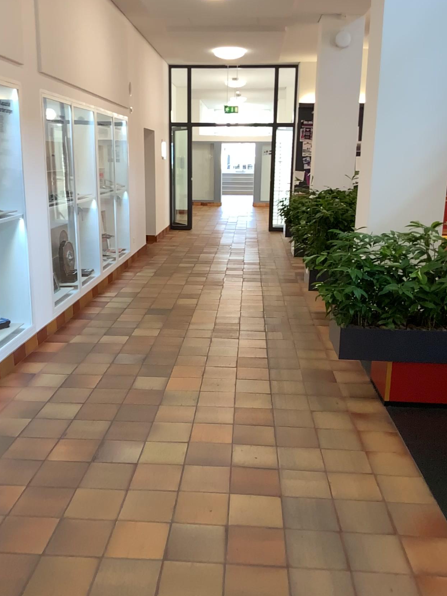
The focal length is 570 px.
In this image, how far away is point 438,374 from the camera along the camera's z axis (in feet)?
12.2

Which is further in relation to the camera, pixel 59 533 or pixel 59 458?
pixel 59 458

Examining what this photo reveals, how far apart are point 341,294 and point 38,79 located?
310 cm

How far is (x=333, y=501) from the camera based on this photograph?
9.08 feet

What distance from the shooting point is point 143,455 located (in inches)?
124

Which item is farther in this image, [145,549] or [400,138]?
[400,138]

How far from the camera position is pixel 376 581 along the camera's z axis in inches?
89.1

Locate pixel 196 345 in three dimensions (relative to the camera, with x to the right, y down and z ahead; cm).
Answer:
(-23, 41, 495)

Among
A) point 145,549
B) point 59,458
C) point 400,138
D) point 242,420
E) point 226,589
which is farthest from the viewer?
point 400,138

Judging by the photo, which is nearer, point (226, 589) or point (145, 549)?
point (226, 589)

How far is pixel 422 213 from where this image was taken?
4.49m

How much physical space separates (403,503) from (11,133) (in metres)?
3.78

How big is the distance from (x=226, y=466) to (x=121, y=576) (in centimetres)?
93

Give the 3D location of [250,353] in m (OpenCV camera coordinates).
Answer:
(0.23, 0.46, 4.77)

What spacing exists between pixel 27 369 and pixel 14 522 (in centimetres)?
192

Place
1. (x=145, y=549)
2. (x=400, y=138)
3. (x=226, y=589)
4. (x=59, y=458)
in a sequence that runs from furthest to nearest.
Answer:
1. (x=400, y=138)
2. (x=59, y=458)
3. (x=145, y=549)
4. (x=226, y=589)

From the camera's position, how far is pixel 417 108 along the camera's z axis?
4.34 meters

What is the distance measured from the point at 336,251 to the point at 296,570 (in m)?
2.23

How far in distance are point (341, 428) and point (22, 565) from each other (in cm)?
197

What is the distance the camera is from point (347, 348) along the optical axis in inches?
149

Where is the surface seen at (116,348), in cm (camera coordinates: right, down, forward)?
(-92, 43, 487)

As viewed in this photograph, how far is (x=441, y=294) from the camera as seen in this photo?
370cm

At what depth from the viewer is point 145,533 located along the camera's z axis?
8.21ft
